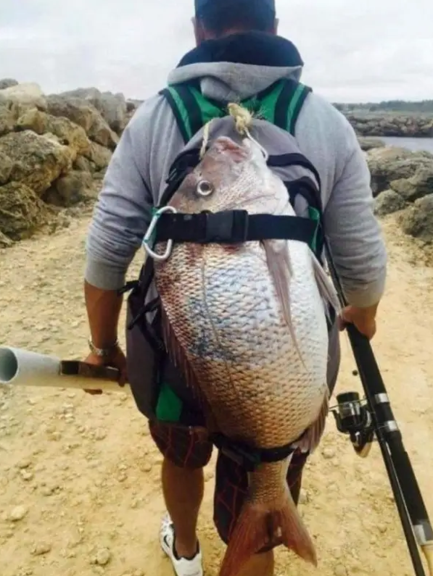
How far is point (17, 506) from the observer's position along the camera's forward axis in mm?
2983

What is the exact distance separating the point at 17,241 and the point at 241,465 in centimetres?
578

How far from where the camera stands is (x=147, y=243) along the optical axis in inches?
55.1

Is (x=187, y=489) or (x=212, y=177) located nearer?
(x=212, y=177)

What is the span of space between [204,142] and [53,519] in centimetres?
222

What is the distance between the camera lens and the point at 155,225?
4.56 feet

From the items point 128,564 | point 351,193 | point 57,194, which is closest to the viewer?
point 351,193

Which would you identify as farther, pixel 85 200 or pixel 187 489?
pixel 85 200

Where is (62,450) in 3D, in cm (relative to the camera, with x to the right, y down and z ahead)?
(-88, 92, 344)

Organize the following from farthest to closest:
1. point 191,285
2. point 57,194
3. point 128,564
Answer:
point 57,194 → point 128,564 → point 191,285

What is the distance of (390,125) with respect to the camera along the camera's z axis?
4446 centimetres

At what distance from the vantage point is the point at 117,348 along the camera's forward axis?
6.84 ft

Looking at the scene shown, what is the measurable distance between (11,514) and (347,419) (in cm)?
179

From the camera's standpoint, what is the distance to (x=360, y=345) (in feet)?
7.06

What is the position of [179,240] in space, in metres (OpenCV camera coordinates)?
(-0.08, -0.11, 1.36)

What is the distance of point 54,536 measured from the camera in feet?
9.26

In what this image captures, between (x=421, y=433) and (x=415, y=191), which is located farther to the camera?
(x=415, y=191)

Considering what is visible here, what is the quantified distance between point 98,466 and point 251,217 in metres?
2.40

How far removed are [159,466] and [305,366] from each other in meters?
2.17

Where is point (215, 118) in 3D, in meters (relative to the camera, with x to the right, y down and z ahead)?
(0.00, -0.43, 1.52)

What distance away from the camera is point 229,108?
1.47 m

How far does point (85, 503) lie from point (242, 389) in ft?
6.59

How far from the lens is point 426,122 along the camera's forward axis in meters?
45.4
